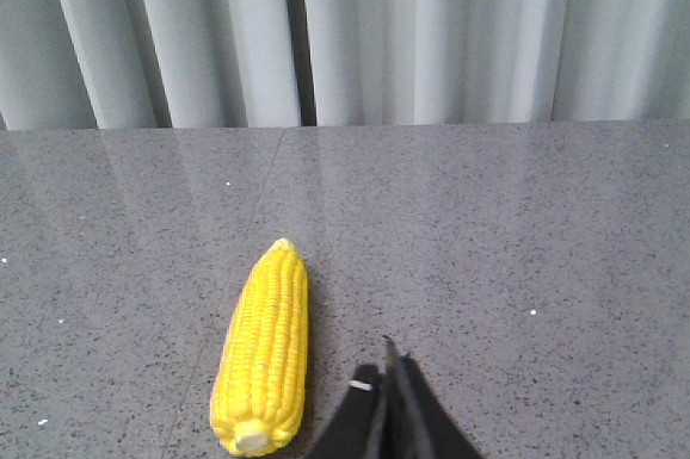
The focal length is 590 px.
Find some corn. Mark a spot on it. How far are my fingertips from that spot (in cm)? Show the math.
Where the fingertips would meet: at (393, 407), depth ≈ 11.7 cm
Corn: at (258, 391), depth ≈ 30.2 cm
Forward = object depth - fingertip depth = 30.2 - 11.7 = 18.5 cm
Right of the fingertips ≈ -6.4 cm
Down from the fingertips ≈ 4.3 cm
Distance = √(forward² + right² + down²) = √(18.5² + (-6.4)² + 4.3²) = 20.0 cm
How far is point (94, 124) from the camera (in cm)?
72.6
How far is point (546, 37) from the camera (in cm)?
63.7
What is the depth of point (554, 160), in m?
0.607
